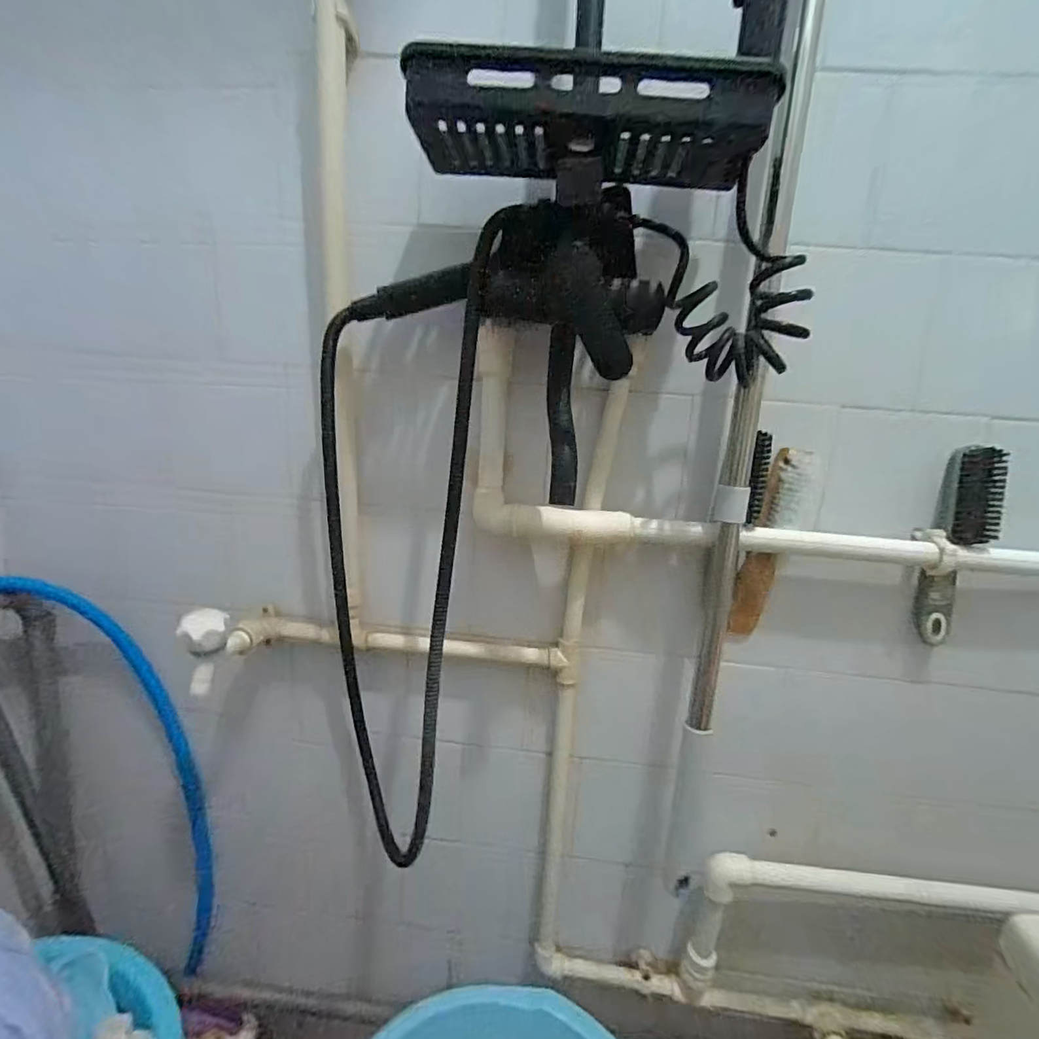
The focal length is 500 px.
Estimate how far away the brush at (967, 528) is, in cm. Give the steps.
Opposite edges: (986, 446), (935, 646)
True span parallel to the image plane: about 21.4 cm
Span in the image = sqrt((986 - 935)^2 + (646 - 446)^2) = 206 px
Depth = focal length * true span / span in the image = 500 * 21.4 / 206 = 51.9 cm
